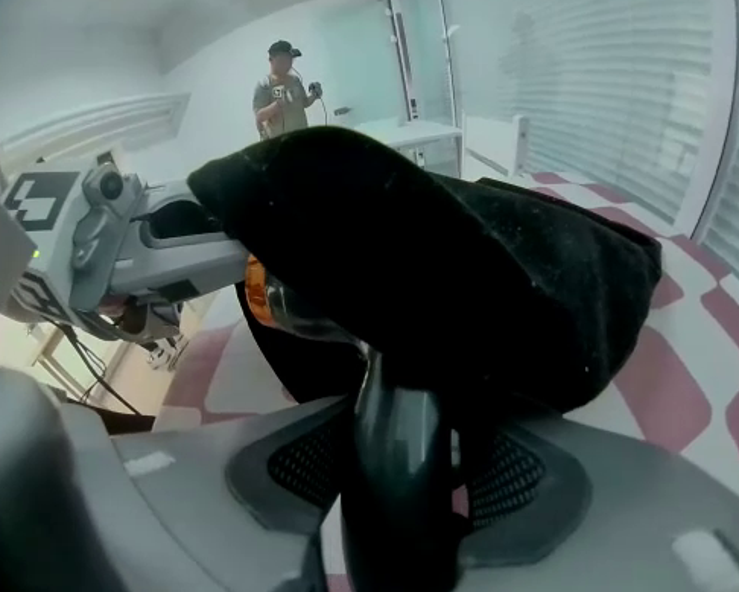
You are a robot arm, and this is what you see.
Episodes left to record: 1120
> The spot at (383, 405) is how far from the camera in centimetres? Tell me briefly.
About 7.5 cm from the camera.
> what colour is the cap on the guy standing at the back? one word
Black
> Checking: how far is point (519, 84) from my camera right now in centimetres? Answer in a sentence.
It's about 37.3 cm away.
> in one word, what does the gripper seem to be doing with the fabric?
Grasping
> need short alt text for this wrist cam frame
Gripper and cloth over a checkered table
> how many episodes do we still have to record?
1120 episodes
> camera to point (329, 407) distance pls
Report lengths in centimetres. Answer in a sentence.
It's roughly 8.2 cm from the lens.
